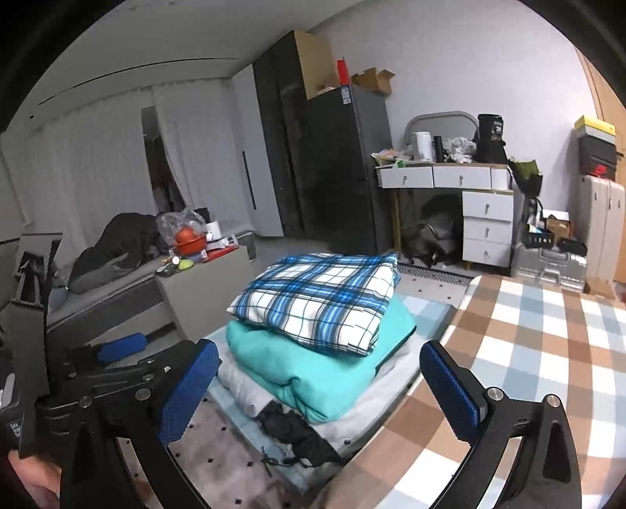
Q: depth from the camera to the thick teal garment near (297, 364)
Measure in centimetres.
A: approximately 28.7 cm
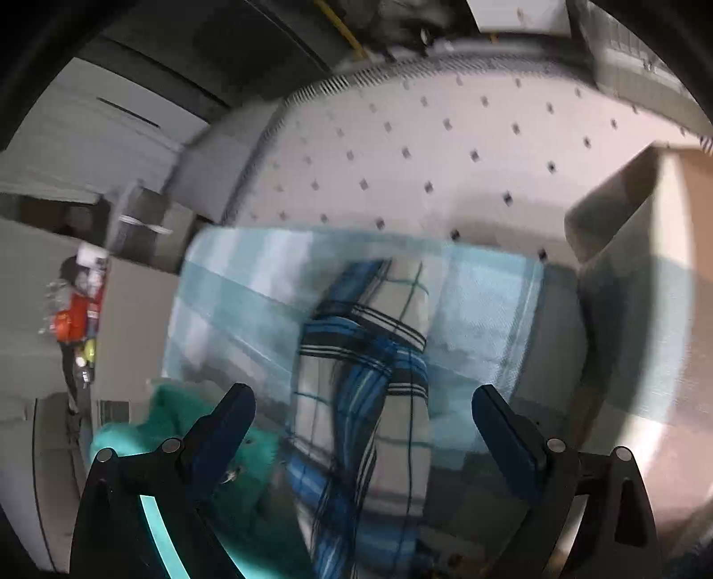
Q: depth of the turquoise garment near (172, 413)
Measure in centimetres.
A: approximately 20.0 cm
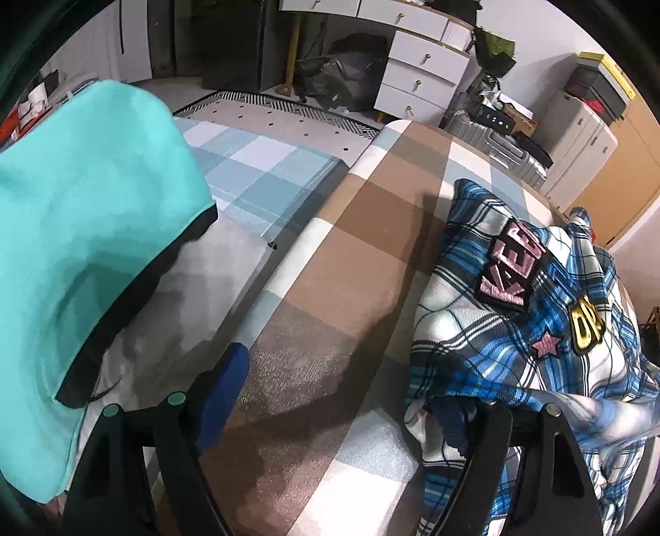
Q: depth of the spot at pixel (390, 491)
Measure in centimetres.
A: approximately 8.7 cm
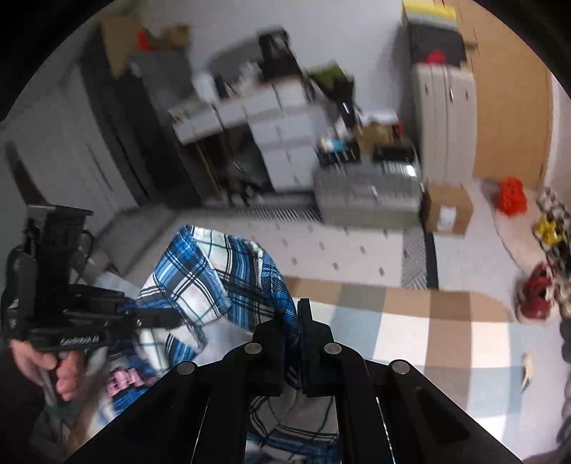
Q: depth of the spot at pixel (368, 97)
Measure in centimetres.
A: approximately 115.5 cm
